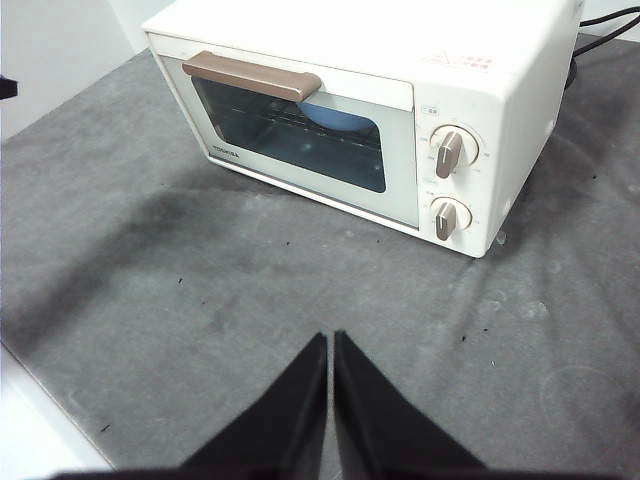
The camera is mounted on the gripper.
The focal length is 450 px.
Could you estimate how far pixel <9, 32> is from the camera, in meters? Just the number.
0.725
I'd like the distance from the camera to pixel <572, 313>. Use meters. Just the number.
0.393
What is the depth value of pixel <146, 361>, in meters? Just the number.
0.439
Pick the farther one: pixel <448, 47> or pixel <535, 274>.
pixel <535, 274>
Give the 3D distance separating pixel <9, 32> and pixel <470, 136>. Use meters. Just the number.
0.786
